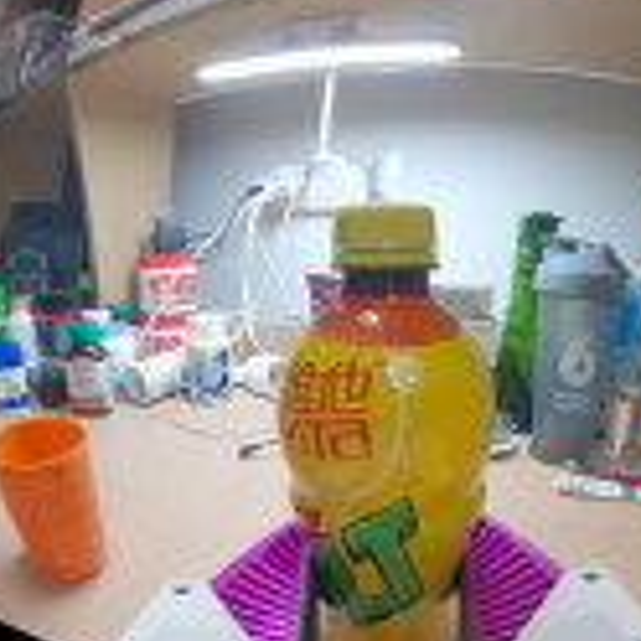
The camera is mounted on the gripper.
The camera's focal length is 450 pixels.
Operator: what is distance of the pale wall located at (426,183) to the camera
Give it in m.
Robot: 0.697 metres.
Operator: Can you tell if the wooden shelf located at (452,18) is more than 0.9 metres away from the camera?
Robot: No
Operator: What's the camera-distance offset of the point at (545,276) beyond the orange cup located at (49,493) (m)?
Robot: 0.175 metres.
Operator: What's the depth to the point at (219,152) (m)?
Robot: It's roughly 0.834 metres from the lens.
